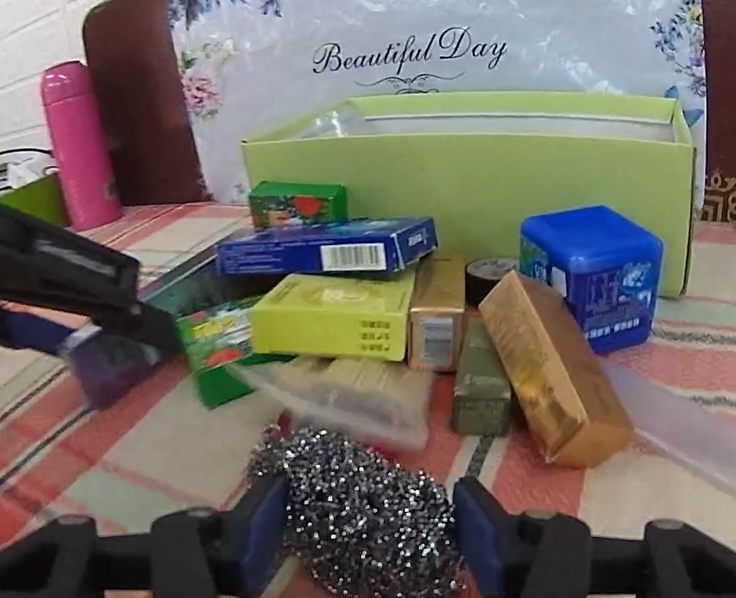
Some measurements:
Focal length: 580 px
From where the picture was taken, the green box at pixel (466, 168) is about 0.31 meters away.
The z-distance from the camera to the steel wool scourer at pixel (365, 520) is 0.12 meters.
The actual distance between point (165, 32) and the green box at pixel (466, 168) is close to 0.41 meters.
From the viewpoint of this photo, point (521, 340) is 0.22 meters away.
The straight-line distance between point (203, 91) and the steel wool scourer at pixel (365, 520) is 0.53 meters.
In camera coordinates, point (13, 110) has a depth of 0.73 meters.
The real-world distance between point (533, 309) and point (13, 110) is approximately 0.84 meters.
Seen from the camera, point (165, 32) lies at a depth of 0.54 meters.
